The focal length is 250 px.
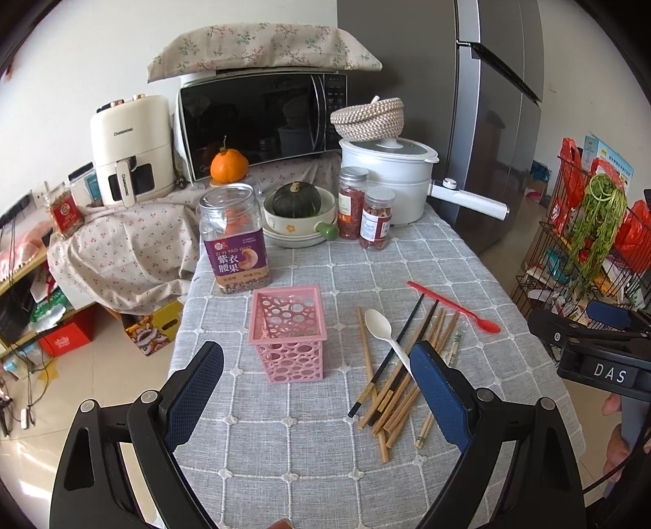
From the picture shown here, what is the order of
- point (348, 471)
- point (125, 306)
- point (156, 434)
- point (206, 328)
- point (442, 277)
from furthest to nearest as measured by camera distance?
point (125, 306) → point (442, 277) → point (206, 328) → point (348, 471) → point (156, 434)

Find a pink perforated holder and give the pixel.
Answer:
(287, 333)

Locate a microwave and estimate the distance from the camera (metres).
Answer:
[261,122], 0.535 metres

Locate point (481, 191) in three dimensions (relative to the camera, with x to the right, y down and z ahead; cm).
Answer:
(54.8, -27.7, 67.2)

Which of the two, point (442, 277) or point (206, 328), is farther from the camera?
point (442, 277)

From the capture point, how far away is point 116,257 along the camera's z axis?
0.50 m

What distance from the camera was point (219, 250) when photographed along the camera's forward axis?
35.4 cm

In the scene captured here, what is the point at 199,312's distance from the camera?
38.1 cm

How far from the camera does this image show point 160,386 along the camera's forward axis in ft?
1.87

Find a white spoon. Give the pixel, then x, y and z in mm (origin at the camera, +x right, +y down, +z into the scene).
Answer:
[385,334], at (97, 86, 343)

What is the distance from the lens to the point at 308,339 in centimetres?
23.4

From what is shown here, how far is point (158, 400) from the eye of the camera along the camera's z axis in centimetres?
6.5

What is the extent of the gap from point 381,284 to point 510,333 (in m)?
0.26

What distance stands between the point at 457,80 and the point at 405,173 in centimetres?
36.2

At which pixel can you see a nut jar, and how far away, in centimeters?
(234, 238), 35.1 centimeters

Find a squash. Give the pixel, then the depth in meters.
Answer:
[299,212], 0.473 meters

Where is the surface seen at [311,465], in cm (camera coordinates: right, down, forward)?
(-0.7, 20.7, 21.4)

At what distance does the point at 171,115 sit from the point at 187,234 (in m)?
0.36

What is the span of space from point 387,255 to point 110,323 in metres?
1.02

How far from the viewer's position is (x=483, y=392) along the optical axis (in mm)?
67

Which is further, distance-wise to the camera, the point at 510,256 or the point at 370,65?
the point at 510,256

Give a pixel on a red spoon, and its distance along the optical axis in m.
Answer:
[454,306], 0.374 m

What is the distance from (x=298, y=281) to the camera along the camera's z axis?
0.44 metres
